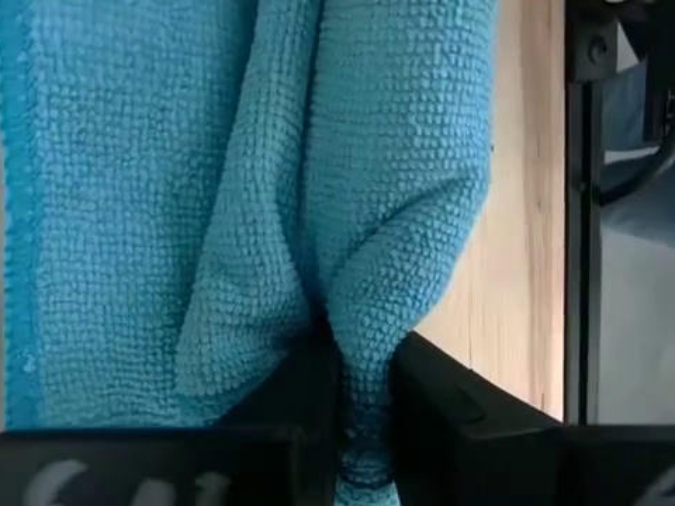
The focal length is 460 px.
**What's the distance between the gripper's fingertips and the blue towel at pixel (246,135)?
A. 3 inches
B. 5 inches
C. 7 inches
D. 2 inches**
D

